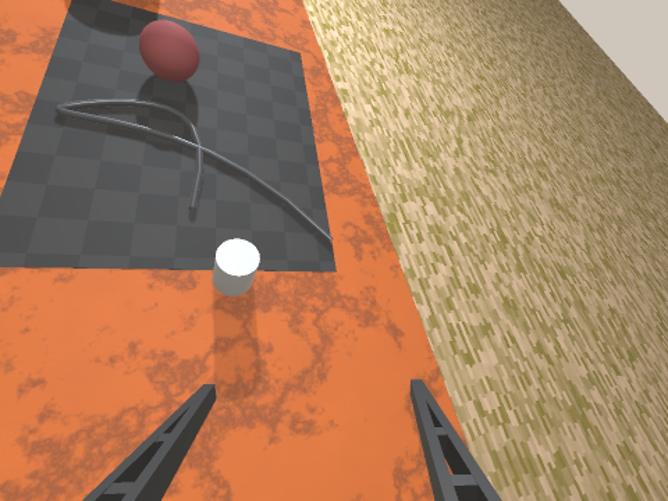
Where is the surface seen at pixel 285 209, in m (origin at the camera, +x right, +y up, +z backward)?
(-0.049, 0.043, -0.370)

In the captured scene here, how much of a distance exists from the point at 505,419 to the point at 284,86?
3.870ft

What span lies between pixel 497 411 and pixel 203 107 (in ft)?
3.940

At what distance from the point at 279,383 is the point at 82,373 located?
0.131 metres

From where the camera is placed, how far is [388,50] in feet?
6.824

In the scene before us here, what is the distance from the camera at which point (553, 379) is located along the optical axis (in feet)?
4.157

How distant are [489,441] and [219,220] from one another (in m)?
1.115

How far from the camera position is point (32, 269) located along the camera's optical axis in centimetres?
26.9

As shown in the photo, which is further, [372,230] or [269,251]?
[372,230]

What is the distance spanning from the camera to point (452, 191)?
5.319ft

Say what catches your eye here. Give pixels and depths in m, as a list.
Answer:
- ball (169, 50): 0.363 m
- cylinder (235, 266): 0.278 m

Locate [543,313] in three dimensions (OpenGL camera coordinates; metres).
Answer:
(0.869, -0.261, -1.421)

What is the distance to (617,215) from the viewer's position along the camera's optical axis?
2.063 m

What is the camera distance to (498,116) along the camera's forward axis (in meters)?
2.160

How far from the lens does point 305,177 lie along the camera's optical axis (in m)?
0.402

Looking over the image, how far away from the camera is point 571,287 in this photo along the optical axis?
5.145ft

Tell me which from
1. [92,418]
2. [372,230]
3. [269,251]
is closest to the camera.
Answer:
[92,418]

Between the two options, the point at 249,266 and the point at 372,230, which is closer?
the point at 249,266
